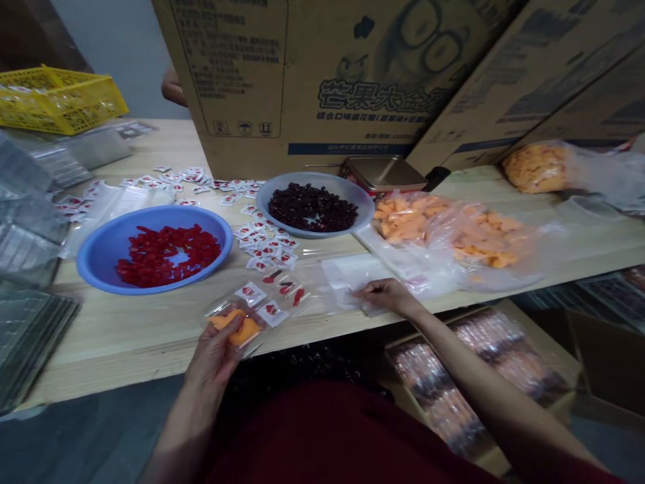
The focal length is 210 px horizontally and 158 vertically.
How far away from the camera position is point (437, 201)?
0.698 m

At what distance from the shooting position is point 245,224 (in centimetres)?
55.4

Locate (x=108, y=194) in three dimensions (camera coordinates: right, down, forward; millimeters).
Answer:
(-566, -166, 498)

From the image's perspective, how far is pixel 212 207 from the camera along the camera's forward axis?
0.576 meters

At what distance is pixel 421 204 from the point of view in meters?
0.672

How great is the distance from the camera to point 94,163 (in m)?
0.567

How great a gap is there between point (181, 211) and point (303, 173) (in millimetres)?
372

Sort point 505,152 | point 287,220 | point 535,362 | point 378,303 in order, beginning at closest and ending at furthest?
1. point 378,303
2. point 287,220
3. point 535,362
4. point 505,152

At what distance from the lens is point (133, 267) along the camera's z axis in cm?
39.7

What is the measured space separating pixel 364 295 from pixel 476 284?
25.5cm

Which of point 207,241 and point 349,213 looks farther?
point 349,213

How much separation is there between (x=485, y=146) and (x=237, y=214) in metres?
0.964

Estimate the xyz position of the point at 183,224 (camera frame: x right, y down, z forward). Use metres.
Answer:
(-0.334, -0.056, 0.472)

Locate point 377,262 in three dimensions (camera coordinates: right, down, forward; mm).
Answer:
(137, 69, 564)

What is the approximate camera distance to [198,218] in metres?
0.455

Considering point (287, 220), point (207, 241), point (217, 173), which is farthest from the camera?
point (217, 173)

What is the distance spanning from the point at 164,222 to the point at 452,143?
36.03 inches

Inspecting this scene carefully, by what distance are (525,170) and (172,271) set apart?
1.325 meters

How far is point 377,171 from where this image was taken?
0.782 metres

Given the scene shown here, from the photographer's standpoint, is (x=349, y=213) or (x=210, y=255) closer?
(x=210, y=255)

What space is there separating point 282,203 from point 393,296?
39.7cm

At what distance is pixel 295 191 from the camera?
0.605 metres
